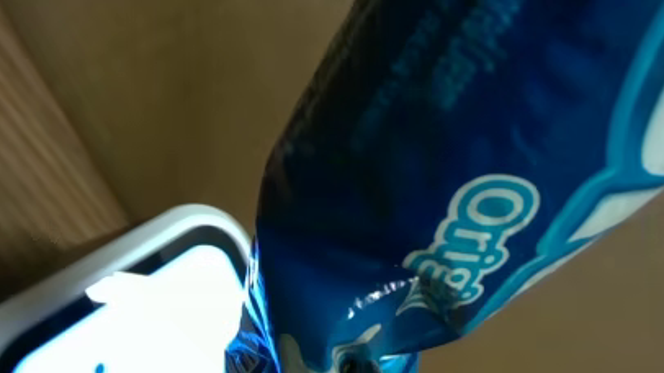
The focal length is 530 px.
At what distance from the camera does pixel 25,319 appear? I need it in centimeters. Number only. 13
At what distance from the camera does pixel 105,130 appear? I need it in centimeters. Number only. 25
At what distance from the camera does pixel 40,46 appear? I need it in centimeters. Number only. 24
